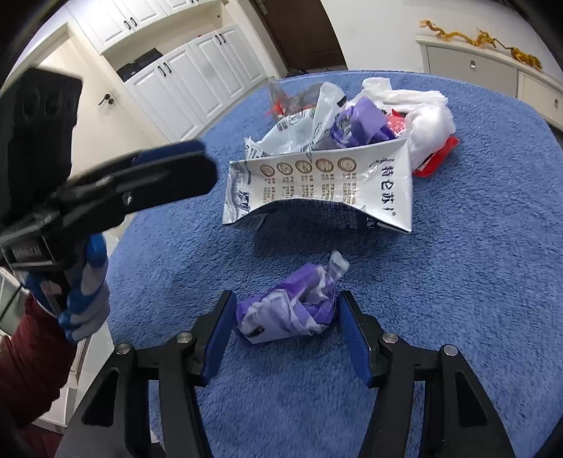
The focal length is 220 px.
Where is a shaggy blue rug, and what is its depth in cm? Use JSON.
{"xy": [444, 274], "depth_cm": 10.3}
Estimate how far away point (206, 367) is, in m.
0.06
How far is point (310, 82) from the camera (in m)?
0.34
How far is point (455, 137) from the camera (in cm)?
12.6
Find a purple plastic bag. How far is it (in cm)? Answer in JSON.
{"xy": [298, 305], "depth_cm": 10.4}
